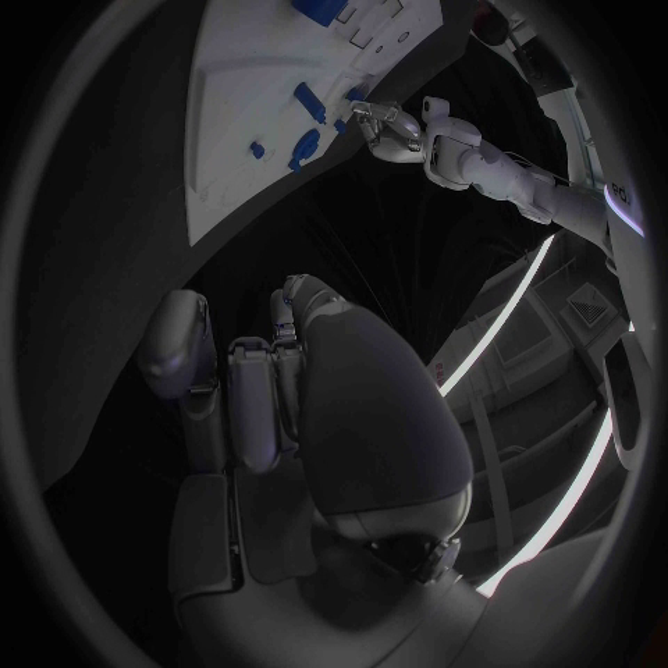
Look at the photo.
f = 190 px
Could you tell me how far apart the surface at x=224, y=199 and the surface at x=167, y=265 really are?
11.4 centimeters

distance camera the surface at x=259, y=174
24.8 centimeters

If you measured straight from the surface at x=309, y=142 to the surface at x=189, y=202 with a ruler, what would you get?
21.9 centimeters

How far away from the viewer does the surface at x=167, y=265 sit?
21.0 centimeters

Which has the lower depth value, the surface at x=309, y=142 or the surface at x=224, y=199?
The surface at x=224, y=199

